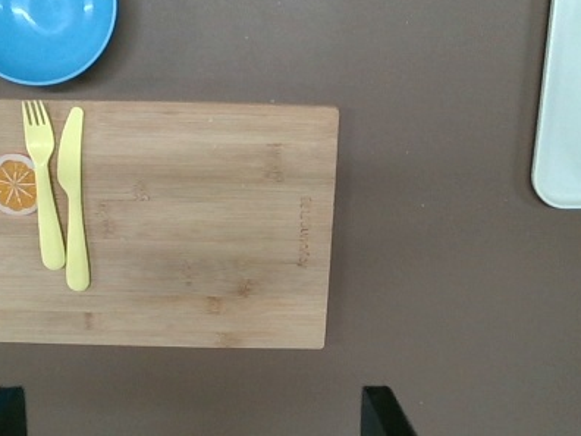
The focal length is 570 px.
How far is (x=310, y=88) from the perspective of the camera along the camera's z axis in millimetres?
516

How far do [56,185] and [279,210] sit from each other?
0.677 ft

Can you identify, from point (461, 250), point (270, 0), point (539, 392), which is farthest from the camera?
point (539, 392)

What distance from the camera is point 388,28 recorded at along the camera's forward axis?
1.669 feet

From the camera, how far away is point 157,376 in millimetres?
577

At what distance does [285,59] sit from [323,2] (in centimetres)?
5.9

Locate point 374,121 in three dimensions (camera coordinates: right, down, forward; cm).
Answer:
(7.7, -9.0, 53.1)

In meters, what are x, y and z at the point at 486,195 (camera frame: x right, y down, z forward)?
(0.185, -0.022, 0.562)

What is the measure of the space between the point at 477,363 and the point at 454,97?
27.1cm

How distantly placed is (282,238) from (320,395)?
178 mm

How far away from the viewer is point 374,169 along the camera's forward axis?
0.543 m

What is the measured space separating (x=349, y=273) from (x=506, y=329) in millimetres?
171

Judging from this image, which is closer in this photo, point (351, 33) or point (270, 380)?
point (351, 33)

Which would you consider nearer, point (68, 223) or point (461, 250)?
point (68, 223)

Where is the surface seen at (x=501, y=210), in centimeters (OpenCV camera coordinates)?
(20.0, -0.8, 56.7)

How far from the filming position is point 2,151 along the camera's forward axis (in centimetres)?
48.8

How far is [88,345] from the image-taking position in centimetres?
55.9

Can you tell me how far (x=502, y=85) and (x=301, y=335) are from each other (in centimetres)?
30.0

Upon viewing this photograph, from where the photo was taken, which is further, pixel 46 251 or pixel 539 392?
pixel 539 392

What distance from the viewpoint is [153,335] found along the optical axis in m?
0.553

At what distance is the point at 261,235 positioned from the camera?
21.13 inches

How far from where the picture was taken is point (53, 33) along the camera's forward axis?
46.6 centimetres

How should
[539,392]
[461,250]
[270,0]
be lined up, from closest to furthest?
1. [270,0]
2. [461,250]
3. [539,392]
